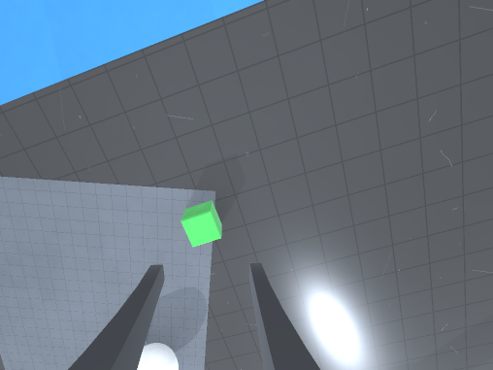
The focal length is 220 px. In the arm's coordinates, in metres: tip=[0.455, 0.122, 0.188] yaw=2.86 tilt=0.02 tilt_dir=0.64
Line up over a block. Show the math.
Block: pixel (202, 223)
Going straight down, the gripper lands at: (215, 187)
Gap right in the picture ~ -0.011 m
Gap up in the picture ~ -0.023 m
Picture right, in the arm's axes = (cos(yaw), sin(yaw)) = (cos(2.86), sin(2.86)) = (-0.961, 0.278)
Picture up, in the arm's axes = (-sin(yaw), cos(yaw)) = (-0.278, -0.961)
Move = gap right * picture right + gap up * picture up = -0.011 * (-0.961, 0.278) + (-0.023) * (-0.278, -0.961) = (0.017, 0.019) m
Target = tip + move = (0.455, 0.122) + (0.017, 0.019) = (0.472, 0.141) m
Distance to move = sqrt(0.017**2 + 0.019**2) = 0.025 m
Lined up before the move (within 0.02 m)? 0.025 >= 0.02, so no
